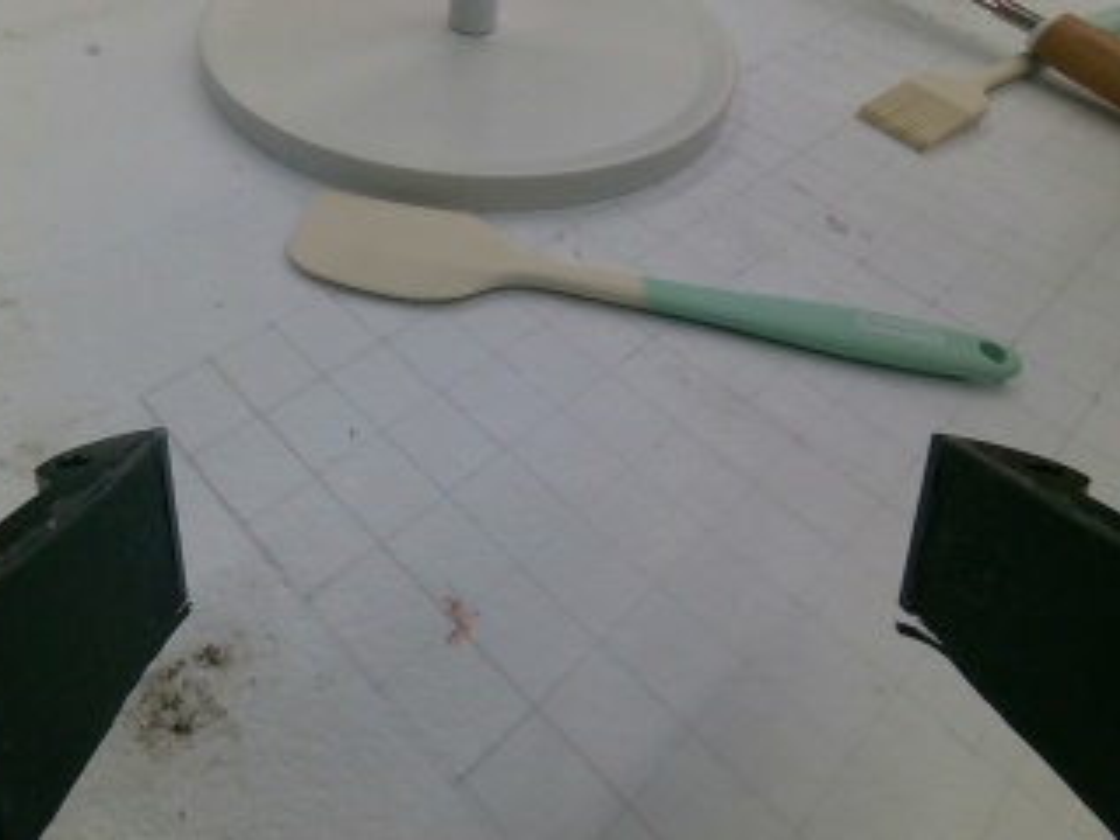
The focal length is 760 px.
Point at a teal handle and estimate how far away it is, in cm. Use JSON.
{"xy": [813, 327], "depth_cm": 20.9}
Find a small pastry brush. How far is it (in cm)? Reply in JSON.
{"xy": [932, 110], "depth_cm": 29.0}
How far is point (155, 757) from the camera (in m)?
0.137
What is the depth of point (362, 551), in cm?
16.6
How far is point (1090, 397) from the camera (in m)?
0.209
